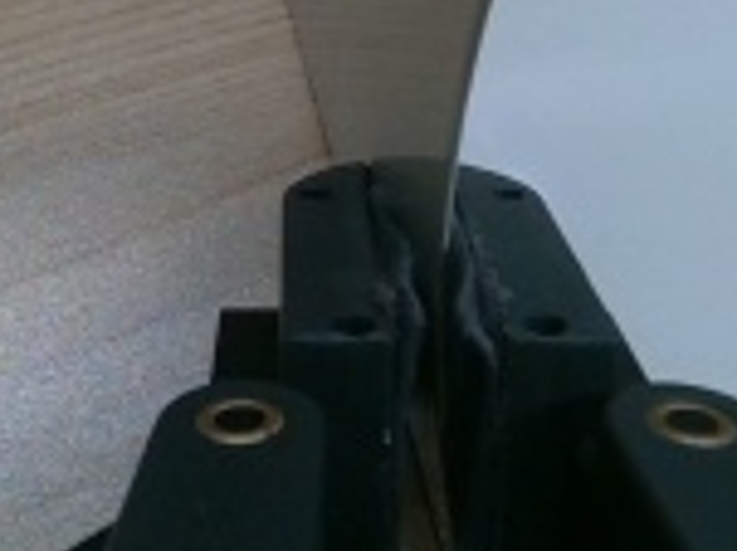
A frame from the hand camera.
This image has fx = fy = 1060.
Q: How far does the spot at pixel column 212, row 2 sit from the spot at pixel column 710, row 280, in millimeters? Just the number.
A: 69
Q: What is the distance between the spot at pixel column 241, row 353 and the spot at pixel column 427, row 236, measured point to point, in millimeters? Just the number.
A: 18
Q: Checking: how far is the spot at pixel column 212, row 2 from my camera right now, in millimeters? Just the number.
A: 131
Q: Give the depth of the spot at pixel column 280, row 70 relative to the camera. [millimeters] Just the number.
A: 128
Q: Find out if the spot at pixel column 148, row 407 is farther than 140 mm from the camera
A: No
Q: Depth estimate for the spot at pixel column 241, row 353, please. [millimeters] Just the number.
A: 84
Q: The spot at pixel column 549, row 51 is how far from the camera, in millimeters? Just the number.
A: 137
